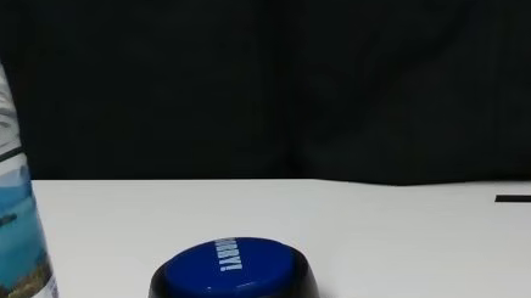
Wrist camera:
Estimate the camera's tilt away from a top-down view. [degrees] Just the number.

75

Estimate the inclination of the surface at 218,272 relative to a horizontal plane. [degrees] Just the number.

10

